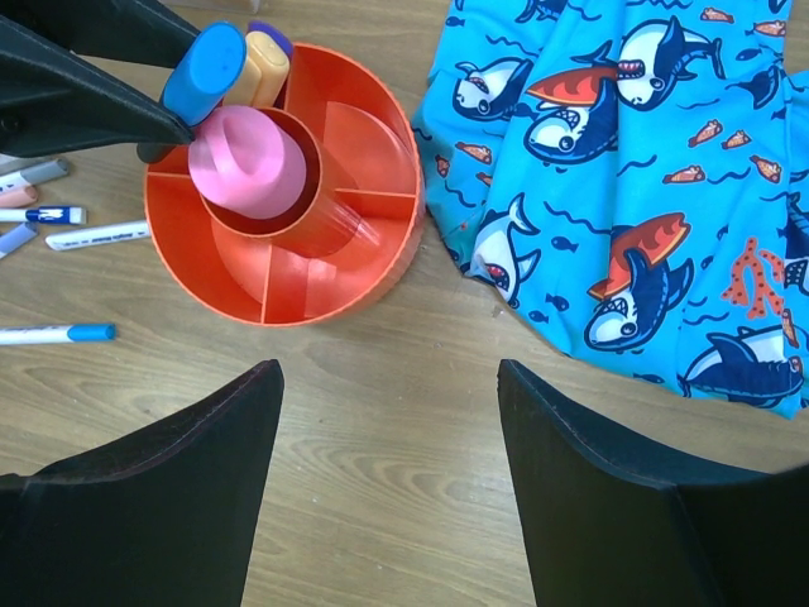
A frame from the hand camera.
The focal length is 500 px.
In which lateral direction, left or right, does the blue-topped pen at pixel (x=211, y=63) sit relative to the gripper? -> Left
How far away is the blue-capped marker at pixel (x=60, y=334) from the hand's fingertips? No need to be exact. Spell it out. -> Three hundred thirty-one millimetres
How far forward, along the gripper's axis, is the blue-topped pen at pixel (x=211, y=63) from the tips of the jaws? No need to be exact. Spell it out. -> Seventy-six millimetres
